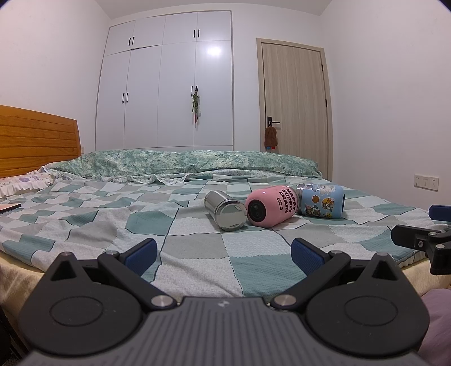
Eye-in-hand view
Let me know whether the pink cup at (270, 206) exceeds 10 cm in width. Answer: nope
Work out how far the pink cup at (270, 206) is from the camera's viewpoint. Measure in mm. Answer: 389 mm
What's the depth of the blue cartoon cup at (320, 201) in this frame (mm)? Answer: 439 mm
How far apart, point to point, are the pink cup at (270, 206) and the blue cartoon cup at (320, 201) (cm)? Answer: 13.8 cm
